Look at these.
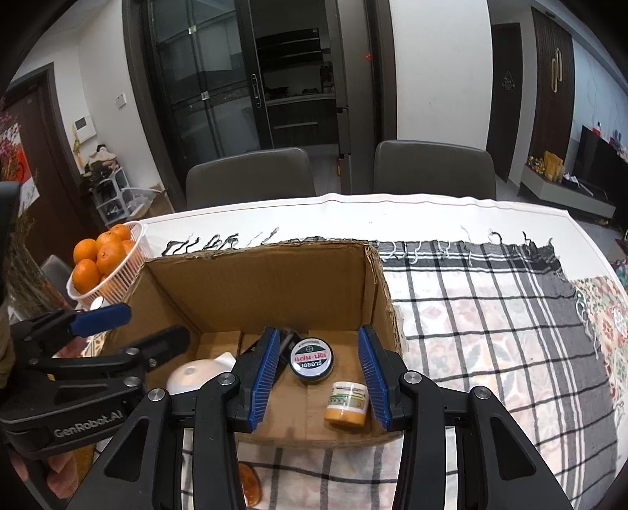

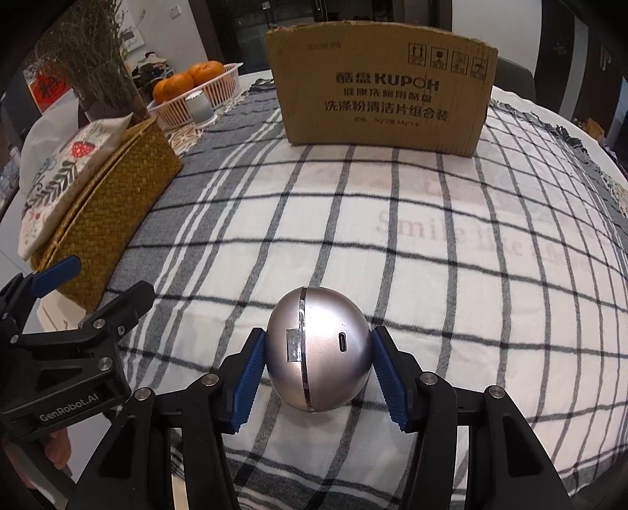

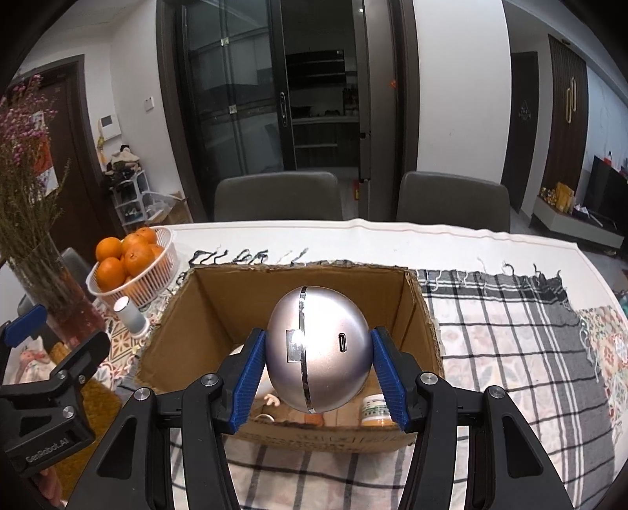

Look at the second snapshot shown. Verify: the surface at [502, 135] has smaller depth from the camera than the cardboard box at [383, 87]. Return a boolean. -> False
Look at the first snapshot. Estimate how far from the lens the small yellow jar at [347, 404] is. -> 193 mm
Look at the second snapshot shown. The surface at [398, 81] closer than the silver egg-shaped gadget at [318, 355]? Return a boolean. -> False
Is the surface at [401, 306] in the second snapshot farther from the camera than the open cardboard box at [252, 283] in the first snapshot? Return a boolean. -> False
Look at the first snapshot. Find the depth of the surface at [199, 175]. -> 570 mm
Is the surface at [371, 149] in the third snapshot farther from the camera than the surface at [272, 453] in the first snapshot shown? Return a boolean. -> True
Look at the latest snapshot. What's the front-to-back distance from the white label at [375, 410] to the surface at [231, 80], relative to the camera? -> 862 mm
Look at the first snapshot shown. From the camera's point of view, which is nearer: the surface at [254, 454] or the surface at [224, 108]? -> The surface at [254, 454]
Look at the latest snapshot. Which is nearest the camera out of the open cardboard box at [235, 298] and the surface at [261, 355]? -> The surface at [261, 355]
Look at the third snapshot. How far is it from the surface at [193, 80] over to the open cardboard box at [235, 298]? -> 1664 mm
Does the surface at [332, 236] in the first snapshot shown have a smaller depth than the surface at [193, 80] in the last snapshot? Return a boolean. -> True
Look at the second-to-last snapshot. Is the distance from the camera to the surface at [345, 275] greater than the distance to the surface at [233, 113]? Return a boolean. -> False
